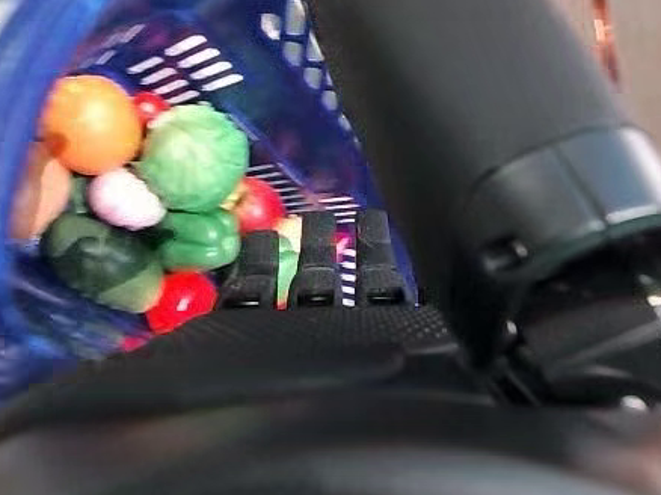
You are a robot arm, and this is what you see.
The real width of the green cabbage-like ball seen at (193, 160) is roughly 89 mm.
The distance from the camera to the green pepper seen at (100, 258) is 391 mm.
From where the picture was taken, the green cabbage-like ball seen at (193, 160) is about 400 mm away.
